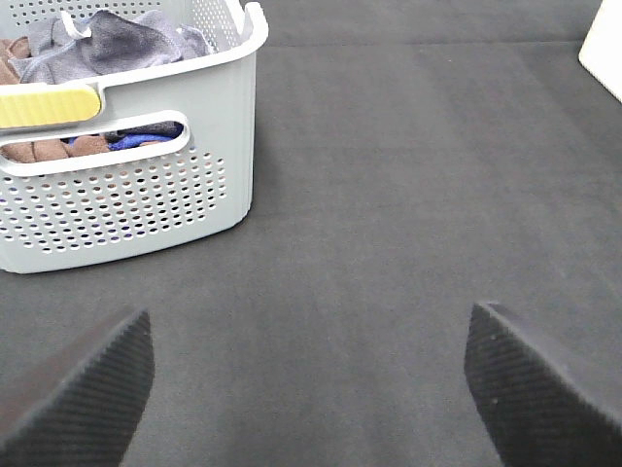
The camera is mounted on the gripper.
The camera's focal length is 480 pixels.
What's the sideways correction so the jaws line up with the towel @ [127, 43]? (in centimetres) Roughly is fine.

Left: 17 centimetres.

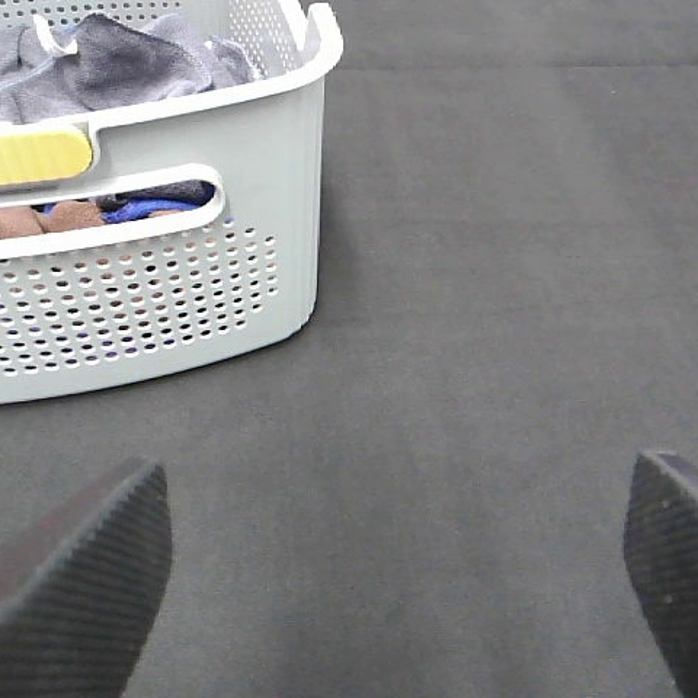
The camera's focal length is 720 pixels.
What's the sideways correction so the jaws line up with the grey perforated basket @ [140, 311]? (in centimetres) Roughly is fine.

Left: 13 centimetres.

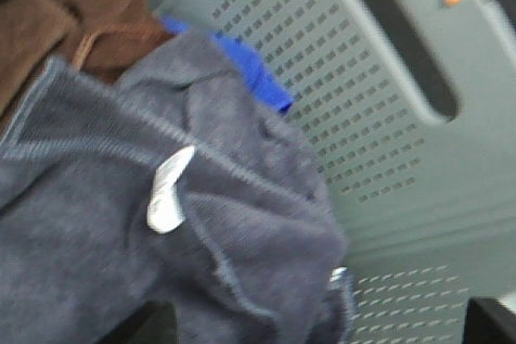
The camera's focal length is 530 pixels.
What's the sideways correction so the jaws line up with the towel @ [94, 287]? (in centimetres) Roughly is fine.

Left: 9 centimetres.

